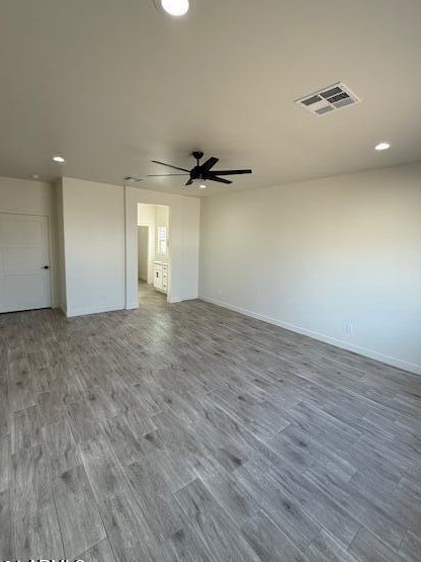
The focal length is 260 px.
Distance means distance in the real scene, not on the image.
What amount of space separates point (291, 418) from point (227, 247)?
428 centimetres

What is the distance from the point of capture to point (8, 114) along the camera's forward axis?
2401mm

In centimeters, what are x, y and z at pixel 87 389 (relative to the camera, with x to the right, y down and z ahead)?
(-135, 118, 298)

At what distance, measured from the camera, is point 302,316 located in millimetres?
4733

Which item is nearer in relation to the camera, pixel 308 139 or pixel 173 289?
pixel 308 139

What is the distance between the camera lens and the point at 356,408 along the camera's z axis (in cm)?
271

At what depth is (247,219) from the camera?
18.5ft

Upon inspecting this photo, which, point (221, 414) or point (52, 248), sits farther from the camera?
point (52, 248)

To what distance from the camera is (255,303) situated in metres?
5.64

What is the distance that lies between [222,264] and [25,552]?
5.44 meters

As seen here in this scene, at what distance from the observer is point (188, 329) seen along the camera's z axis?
194 inches

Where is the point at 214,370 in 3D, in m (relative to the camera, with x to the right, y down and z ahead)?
(0.06, 1.15, 3.44)

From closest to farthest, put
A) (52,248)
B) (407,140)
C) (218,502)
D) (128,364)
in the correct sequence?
1. (218,502)
2. (407,140)
3. (128,364)
4. (52,248)

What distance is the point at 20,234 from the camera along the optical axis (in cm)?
552

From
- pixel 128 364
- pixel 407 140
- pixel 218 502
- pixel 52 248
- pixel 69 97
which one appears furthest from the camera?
pixel 52 248

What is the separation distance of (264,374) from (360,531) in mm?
1823

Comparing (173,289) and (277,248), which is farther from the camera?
(173,289)

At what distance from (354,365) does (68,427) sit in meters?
3.50

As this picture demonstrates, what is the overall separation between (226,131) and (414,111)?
1613 mm

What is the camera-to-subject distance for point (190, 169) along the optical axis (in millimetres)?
3996

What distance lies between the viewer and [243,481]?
1.89 meters

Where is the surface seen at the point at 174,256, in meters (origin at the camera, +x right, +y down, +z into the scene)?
(-0.90, -0.64, 6.66)

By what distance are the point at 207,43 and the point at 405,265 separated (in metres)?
3.48
